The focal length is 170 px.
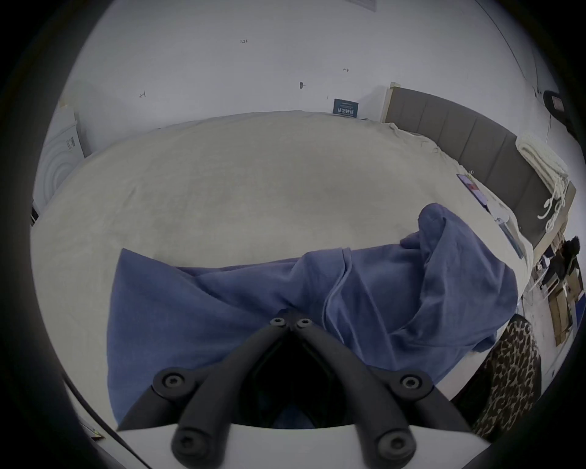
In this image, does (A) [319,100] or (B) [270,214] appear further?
(A) [319,100]

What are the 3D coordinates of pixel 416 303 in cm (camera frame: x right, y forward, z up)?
(11.4, 12.7, -6.3)

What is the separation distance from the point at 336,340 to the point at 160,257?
17.4cm

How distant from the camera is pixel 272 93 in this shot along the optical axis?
0.774 metres

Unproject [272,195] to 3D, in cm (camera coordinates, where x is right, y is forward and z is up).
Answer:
(-2.8, 22.2, 5.2)

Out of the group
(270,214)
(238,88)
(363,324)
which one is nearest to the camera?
(363,324)

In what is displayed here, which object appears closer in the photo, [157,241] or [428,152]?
[157,241]

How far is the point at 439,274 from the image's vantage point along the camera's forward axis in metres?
0.109

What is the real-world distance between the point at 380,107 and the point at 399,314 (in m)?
1.342

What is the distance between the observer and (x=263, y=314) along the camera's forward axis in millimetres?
118

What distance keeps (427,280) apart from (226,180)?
27.6 centimetres

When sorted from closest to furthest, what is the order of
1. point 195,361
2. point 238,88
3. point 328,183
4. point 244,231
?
point 195,361 < point 244,231 < point 328,183 < point 238,88

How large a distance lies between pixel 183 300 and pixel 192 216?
0.366 feet

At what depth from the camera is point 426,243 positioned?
140 millimetres

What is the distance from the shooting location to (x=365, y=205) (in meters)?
0.227

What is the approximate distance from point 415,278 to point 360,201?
0.132 metres

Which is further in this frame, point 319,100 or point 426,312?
point 319,100

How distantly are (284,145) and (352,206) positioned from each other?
22.5cm

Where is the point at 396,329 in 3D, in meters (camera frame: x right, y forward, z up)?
(0.087, 0.115, -0.079)

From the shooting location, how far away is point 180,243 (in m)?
0.157

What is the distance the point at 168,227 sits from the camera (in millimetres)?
169

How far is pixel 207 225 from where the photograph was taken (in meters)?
0.176

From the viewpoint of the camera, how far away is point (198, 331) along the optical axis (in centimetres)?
10.2
